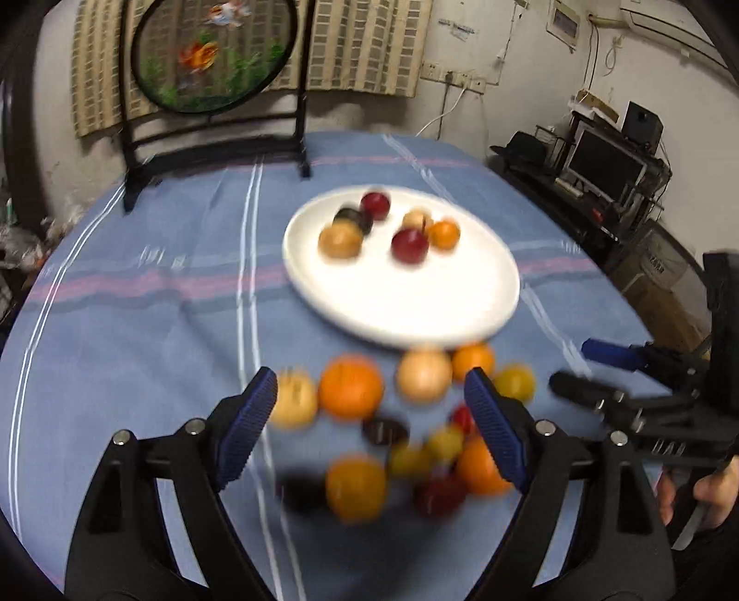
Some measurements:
From where the picture was taken, the point at column 280, row 469 is about 0.154 m away.
As for the point at column 609, row 269 and the point at column 508, row 313, the farther away is the point at column 609, row 269.
Of the point at column 391, row 424 and the point at column 293, row 81, the one nearer the lens is the point at column 391, row 424.
From the lens, the point at column 136, row 272 is about 0.246 m away.
